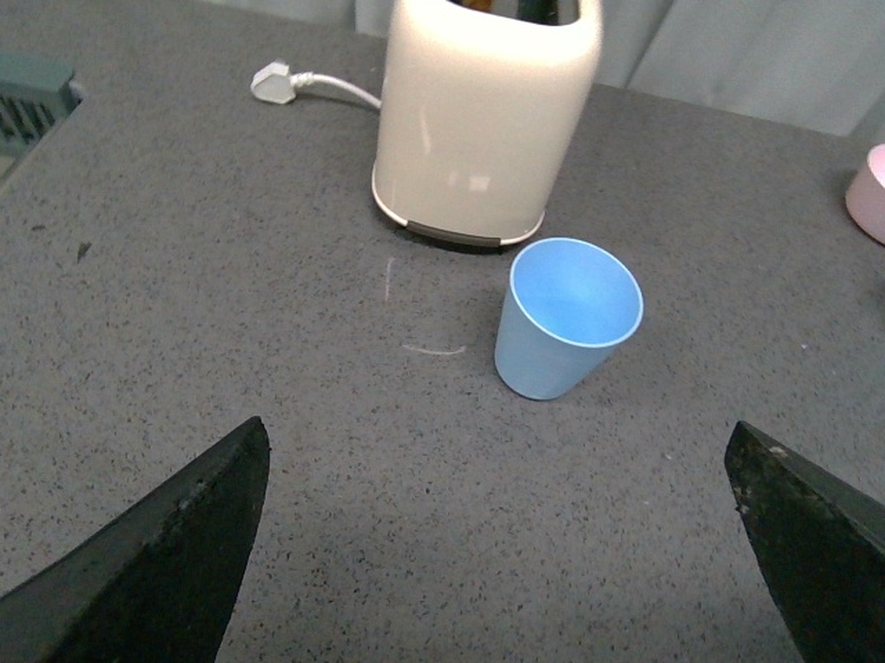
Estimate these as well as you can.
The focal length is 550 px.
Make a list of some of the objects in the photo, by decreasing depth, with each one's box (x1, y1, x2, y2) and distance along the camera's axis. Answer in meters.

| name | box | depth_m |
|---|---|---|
| pink cup | [845, 144, 885, 243] | 0.515 |
| white power plug | [250, 61, 380, 109] | 0.483 |
| grey-green plastic basket | [0, 52, 79, 157] | 0.460 |
| light blue cup | [495, 238, 643, 399] | 0.360 |

